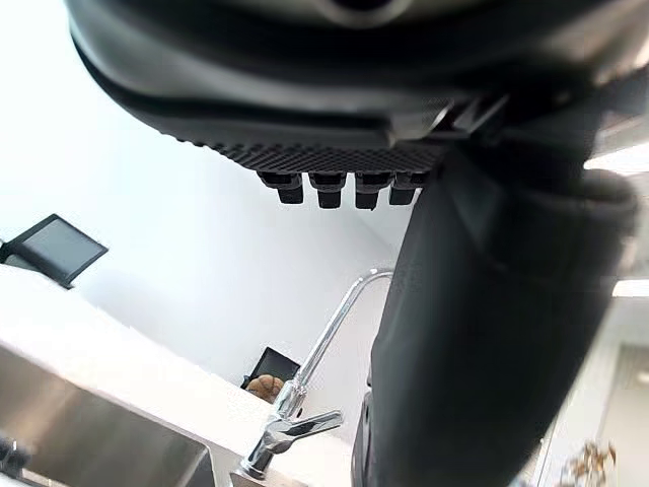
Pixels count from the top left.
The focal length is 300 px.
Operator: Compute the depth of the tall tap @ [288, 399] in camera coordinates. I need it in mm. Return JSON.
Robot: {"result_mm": 477}
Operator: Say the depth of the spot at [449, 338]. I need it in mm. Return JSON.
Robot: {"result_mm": 53}
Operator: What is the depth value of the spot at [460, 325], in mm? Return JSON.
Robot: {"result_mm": 52}
